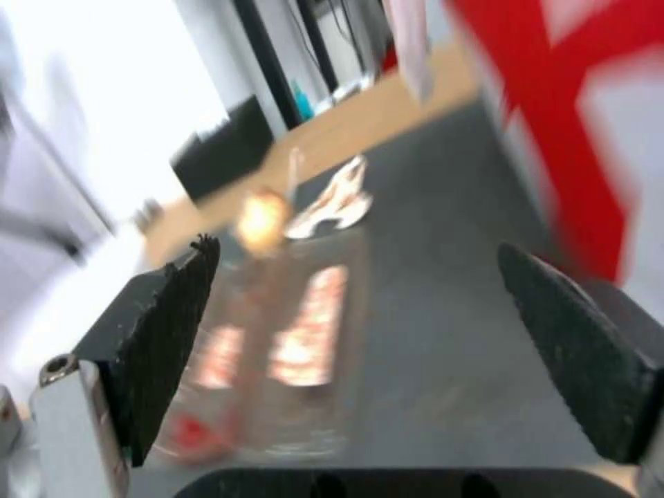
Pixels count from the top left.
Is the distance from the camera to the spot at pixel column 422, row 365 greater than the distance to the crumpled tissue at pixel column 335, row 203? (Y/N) N.
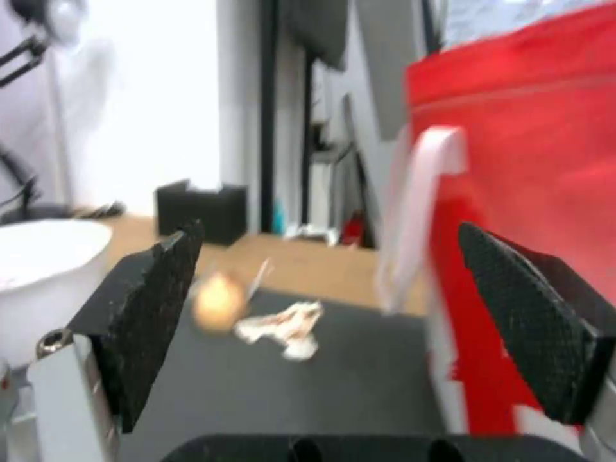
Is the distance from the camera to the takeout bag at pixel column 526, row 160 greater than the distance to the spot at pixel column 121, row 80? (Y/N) N.
